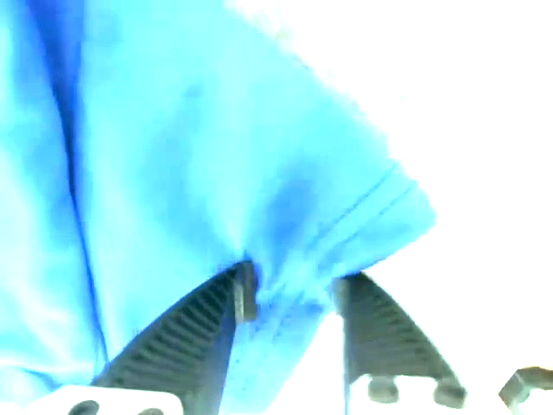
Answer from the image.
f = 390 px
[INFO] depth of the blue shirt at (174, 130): 10.3 centimeters
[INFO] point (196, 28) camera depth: 9.4 centimeters
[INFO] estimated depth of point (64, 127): 10.1 centimeters
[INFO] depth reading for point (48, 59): 9.3 centimeters
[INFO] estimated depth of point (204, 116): 10.2 centimeters
